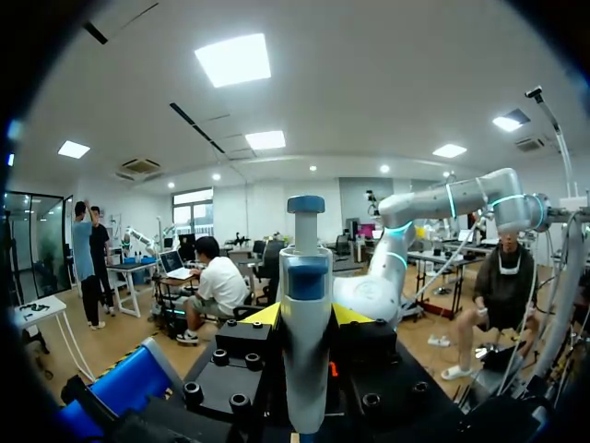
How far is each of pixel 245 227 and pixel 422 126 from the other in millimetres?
4739

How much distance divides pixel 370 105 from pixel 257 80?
1.424 metres

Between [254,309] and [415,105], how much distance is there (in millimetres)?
2884

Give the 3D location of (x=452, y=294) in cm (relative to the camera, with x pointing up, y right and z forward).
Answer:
(-102.6, 236.4, 236.1)

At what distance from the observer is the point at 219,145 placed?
9.528 ft

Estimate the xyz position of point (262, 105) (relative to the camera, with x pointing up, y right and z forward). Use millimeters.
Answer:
(1513, -511, 1982)

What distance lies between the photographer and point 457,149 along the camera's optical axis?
9.526 ft

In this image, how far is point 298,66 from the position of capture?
1359mm

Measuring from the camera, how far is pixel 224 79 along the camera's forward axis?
1314mm

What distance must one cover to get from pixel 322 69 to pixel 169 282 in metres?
2.523

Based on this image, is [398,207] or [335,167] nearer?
[398,207]

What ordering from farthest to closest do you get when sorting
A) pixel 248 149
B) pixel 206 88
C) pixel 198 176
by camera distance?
1. pixel 198 176
2. pixel 248 149
3. pixel 206 88

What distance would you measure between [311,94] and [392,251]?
2.125 metres

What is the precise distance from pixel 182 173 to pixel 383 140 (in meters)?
4.141

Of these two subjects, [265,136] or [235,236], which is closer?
[265,136]

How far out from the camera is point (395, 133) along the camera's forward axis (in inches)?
108.47

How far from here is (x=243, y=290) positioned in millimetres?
1723

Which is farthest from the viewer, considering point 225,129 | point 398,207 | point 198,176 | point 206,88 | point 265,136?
point 198,176

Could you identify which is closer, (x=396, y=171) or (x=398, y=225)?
(x=398, y=225)

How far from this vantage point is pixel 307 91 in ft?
5.876

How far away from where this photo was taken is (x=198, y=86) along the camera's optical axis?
4.413 ft

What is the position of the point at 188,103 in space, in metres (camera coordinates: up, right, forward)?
(1.432, -1.309, 1.572)

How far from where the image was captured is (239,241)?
434.0cm
